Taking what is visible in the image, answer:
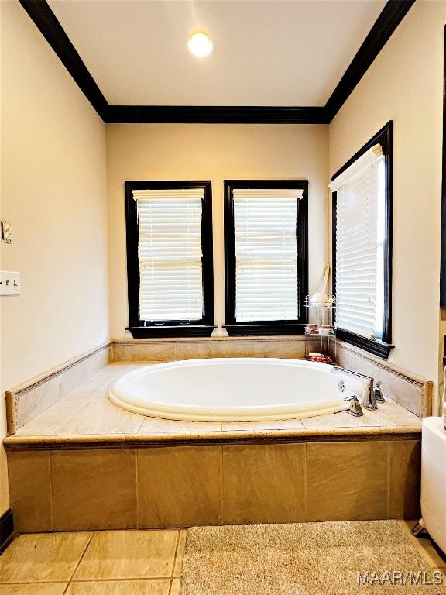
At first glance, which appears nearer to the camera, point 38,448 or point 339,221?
point 38,448

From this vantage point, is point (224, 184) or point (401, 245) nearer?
point (401, 245)

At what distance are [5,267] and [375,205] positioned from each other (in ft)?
6.71

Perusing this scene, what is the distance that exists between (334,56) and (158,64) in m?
1.14

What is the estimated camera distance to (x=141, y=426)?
57.8 inches

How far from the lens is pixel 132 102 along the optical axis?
243 centimetres

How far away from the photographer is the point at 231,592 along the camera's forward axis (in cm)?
113

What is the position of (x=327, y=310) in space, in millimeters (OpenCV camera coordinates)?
(908, 111, 2680)

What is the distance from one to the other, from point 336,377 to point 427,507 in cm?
87

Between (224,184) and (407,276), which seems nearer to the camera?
(407,276)

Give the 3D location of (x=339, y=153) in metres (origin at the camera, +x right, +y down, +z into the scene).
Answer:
(0.92, -1.14, 2.43)

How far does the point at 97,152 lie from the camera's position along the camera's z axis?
95.7 inches

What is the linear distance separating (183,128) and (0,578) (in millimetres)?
2906

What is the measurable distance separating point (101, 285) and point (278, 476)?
1.88m

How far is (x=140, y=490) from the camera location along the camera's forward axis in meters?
1.40

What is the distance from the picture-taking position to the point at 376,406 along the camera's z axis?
164cm

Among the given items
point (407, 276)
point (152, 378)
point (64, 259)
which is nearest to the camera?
point (407, 276)

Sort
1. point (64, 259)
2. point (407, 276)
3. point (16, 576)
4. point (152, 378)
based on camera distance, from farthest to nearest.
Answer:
point (152, 378) > point (64, 259) > point (407, 276) > point (16, 576)

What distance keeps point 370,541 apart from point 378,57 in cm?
255

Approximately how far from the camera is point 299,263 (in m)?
2.68

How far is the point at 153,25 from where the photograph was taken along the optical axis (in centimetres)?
170

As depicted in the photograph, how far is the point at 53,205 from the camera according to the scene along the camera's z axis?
1.78 metres

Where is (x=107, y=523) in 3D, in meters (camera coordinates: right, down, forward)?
(-0.53, 1.03, 1.40)
